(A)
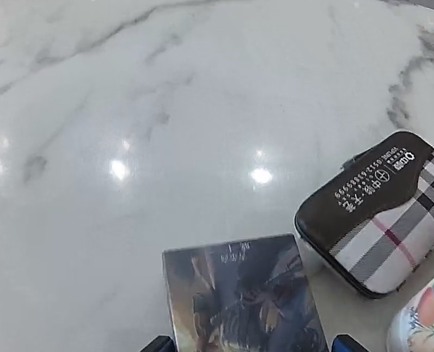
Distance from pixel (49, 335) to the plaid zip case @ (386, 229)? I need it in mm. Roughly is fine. roughly 161 mm
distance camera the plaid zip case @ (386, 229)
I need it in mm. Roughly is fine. roughly 176 mm
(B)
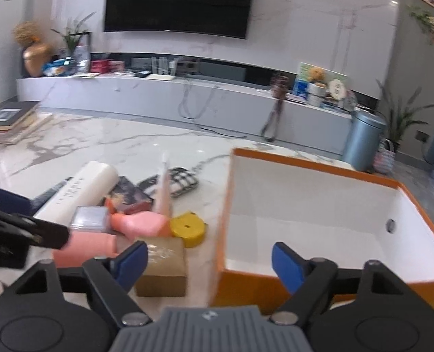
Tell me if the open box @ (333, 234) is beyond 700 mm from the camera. no
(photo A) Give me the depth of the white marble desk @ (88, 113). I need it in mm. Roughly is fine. roughly 244 mm
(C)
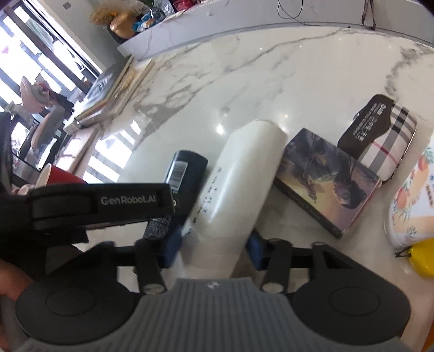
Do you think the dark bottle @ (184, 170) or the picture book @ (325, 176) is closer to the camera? the picture book
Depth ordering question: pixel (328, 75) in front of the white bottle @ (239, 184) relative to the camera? no
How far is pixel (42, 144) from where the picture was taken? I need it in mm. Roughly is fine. roughly 1223 mm
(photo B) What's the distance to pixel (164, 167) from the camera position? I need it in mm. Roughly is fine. roughly 309 mm
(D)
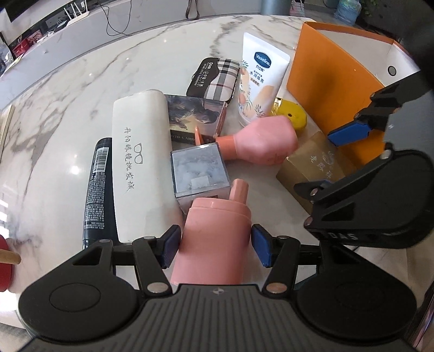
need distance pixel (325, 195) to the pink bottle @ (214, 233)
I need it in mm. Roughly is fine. roughly 77 mm
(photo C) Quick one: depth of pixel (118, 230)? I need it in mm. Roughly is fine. roughly 245 mm
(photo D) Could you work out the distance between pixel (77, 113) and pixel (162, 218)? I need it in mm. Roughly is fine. roughly 263 mm
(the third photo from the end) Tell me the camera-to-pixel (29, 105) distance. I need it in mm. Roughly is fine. roughly 636 mm
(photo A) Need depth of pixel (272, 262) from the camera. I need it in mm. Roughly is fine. roughly 153 mm
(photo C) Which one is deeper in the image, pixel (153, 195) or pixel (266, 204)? pixel (266, 204)
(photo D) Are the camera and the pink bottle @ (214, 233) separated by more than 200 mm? no
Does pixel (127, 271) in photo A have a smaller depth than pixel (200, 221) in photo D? no
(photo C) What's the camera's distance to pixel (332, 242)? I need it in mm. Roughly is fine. roughly 139 mm
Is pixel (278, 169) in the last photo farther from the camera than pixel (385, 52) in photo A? no
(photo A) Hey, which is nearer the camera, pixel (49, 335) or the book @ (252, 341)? the book @ (252, 341)
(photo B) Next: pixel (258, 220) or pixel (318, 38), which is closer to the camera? pixel (258, 220)
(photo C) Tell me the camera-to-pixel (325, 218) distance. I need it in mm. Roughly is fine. roughly 131 mm
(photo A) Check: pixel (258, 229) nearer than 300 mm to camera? yes
